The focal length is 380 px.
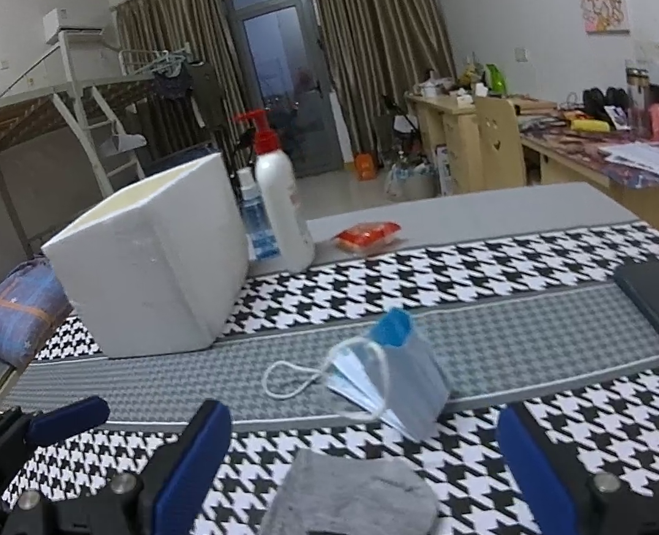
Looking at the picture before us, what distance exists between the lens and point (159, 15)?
10.178 feet

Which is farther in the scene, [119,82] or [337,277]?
[119,82]

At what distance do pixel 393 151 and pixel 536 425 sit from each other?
11.508 ft

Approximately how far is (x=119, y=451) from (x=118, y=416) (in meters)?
0.049

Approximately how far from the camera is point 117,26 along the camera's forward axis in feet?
10.240

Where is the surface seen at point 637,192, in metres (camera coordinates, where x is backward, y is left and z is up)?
(-0.506, -0.553, 0.156)

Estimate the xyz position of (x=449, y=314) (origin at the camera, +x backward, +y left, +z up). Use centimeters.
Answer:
(-31.7, -10.6, -4.0)

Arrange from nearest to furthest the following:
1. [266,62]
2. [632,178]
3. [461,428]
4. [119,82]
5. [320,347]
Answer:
[461,428], [320,347], [632,178], [119,82], [266,62]

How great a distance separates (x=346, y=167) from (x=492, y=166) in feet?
9.430

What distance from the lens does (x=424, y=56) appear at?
3246 mm

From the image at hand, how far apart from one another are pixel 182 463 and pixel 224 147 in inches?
159.51

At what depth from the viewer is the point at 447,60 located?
3.200 m

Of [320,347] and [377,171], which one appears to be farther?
[377,171]

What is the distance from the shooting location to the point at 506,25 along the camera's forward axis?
1.805m

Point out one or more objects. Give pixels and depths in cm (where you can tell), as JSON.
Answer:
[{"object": "white pump bottle", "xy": [279, 199], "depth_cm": 41.4}, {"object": "small blue-label bottle", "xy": [252, 218], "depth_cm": 49.0}, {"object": "blue face mask", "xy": [393, 377]}, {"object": "red snack packet", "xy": [369, 237], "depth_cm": 44.1}, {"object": "white foam box", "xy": [154, 267], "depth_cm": 31.5}, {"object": "grey sock", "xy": [337, 530], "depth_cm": 16.3}]

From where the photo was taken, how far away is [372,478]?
186 mm

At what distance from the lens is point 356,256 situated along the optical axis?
1.494 ft

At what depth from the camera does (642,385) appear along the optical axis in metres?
0.186
